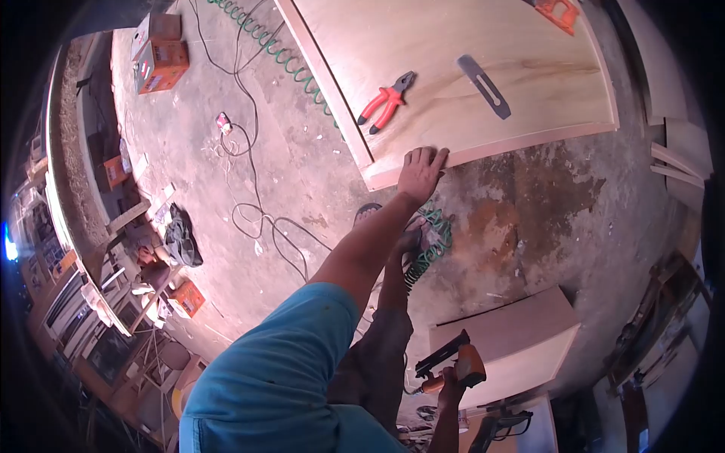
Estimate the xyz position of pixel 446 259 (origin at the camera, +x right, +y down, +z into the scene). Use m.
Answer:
(0.369, 0.128, 1.013)

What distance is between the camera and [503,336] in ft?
3.849

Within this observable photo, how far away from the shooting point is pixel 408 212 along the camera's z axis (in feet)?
1.533

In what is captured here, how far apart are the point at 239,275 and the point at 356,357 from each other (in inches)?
43.40

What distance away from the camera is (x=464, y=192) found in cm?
85.9

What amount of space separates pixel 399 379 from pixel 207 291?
1695 millimetres

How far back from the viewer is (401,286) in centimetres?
78.8

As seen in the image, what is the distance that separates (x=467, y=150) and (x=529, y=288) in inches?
38.81

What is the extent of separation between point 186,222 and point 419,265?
1.381 metres

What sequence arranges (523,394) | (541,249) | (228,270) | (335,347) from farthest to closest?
(523,394) → (228,270) → (541,249) → (335,347)

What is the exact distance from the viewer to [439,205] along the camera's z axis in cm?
89.8

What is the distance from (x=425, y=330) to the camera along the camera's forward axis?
1.253 metres

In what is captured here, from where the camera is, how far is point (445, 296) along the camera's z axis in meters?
1.133

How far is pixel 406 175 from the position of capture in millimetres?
507

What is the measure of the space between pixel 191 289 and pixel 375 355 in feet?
5.405

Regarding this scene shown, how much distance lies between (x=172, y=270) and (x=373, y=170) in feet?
5.924

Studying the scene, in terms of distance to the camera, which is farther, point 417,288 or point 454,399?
point 417,288

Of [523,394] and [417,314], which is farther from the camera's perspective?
[523,394]

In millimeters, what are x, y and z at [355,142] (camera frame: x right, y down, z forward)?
(-24, -212, 526)

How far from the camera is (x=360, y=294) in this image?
297mm

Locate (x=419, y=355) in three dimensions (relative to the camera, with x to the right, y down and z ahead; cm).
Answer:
(36.3, 82.6, 137.0)

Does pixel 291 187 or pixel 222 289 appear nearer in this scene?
pixel 291 187

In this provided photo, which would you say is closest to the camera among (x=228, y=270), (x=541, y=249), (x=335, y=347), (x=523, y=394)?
(x=335, y=347)
